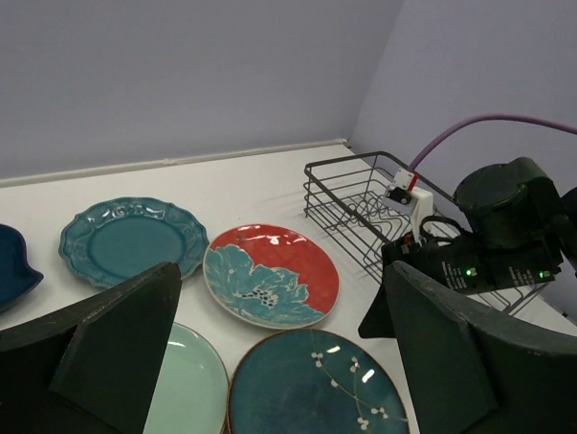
I'm trying to figure out if the spot at (x=32, y=233) or the spot at (x=418, y=113) is closer to the camera. Which? Answer in a sentence. -> The spot at (x=32, y=233) is closest.
When you look at this picture and think about how far things are from the camera, which would you say is nearer, the spot at (x=379, y=294) or the spot at (x=528, y=295)? Tell me briefly. -> Closer: the spot at (x=379, y=294)
How far into the scene is the spot at (x=19, y=289), counting from the camera? [centimetres] Answer in a sentence. -> The spot at (x=19, y=289) sits about 44.6 centimetres away.
Work out how far the spot at (x=425, y=12) is from the camera's viewpoint. [centimetres] Tell me briefly. -> 85.8 centimetres or so.
In this picture, how far from the camera is the spot at (x=110, y=363)? [centimetres] Tell me briefly. -> 9.4 centimetres from the camera.
how far away is the spot at (x=379, y=294) from the spot at (x=32, y=233)
[centimetres] Tell me briefly. -> 49.5 centimetres or so.
Measure how far the spot at (x=528, y=295) and the spot at (x=425, y=12) are from each other. [centimetres] Answer in a sentence. -> That's roughly 65.5 centimetres.
